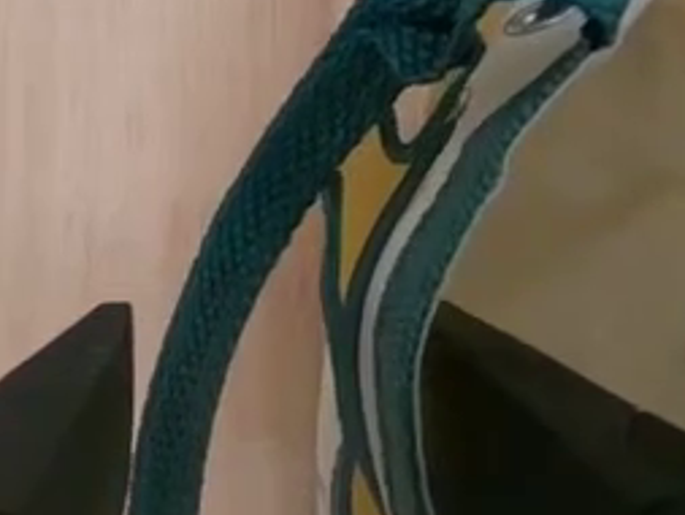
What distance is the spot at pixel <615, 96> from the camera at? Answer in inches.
8.9 inches, roughly.
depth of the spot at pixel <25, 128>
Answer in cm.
I'd estimate 21.4 centimeters.
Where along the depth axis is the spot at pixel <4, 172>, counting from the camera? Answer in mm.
It's about 214 millimeters away.
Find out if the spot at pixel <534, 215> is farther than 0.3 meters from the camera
No
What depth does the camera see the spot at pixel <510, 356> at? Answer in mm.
It's roughly 93 millimeters from the lens.
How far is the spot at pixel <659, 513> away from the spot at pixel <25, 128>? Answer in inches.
Approximately 7.4 inches.
